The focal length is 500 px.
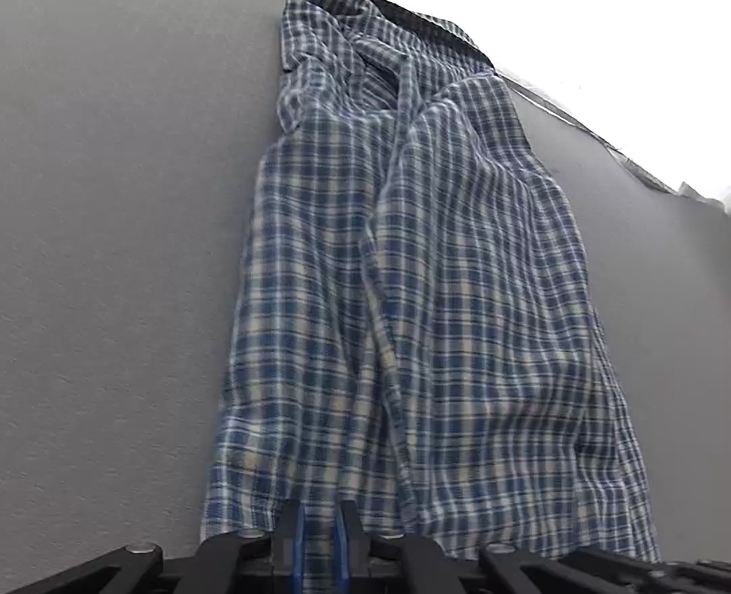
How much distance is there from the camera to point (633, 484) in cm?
24.2

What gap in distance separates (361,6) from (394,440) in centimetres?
39.4

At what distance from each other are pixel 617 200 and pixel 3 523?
645 millimetres

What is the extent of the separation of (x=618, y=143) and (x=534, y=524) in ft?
2.19

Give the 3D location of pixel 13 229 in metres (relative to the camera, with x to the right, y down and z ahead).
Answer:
(-0.138, -0.034, 0.165)

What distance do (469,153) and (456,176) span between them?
0.02m

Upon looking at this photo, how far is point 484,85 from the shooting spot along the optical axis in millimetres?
340

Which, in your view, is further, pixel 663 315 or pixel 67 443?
pixel 663 315

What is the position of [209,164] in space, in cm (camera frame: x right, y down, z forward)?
(-7.6, -6.9, 23.9)

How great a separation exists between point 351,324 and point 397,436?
0.05 metres

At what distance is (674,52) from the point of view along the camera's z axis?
502mm

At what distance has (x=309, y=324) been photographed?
7.05 inches

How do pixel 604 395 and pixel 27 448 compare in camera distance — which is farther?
pixel 604 395

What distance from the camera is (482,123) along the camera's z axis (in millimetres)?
328

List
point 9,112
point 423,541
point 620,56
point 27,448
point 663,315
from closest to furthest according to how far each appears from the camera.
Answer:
point 423,541
point 27,448
point 9,112
point 663,315
point 620,56

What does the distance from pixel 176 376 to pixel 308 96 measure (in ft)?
0.56

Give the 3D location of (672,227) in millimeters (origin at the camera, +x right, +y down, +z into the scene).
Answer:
(469, -128, 664)

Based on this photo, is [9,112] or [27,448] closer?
[27,448]

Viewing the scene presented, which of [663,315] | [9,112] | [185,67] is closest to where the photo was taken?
[9,112]

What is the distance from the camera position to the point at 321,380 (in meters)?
0.17

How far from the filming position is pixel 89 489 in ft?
0.42

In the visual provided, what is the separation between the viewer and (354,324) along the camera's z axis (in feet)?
0.62

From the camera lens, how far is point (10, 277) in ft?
0.50
